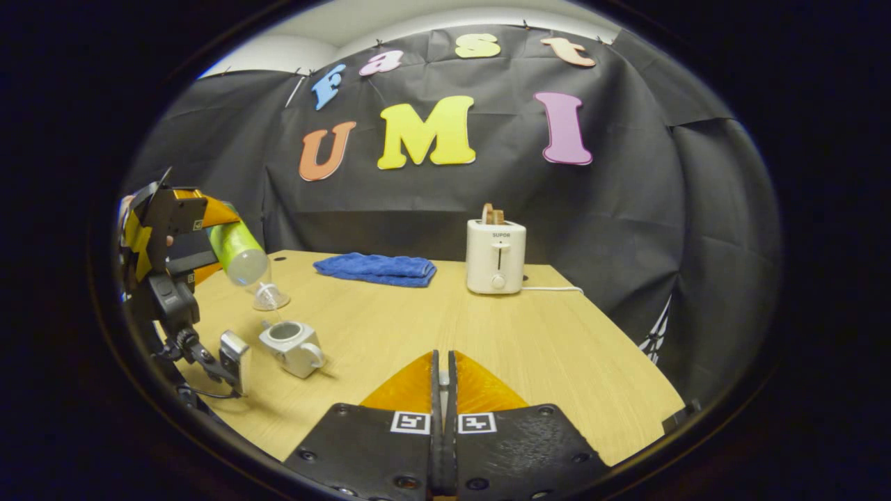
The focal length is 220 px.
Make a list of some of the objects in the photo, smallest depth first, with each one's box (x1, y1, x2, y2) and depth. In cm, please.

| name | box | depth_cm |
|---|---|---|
| white mug | [260, 321, 325, 378] | 17.7 |
| white toaster | [466, 219, 526, 294] | 45.4 |
| pink letter | [534, 92, 592, 165] | 51.1 |
| blue towel | [313, 253, 436, 287] | 55.9 |
| yellow letter | [377, 95, 475, 170] | 61.7 |
| orange letter | [299, 121, 356, 182] | 77.3 |

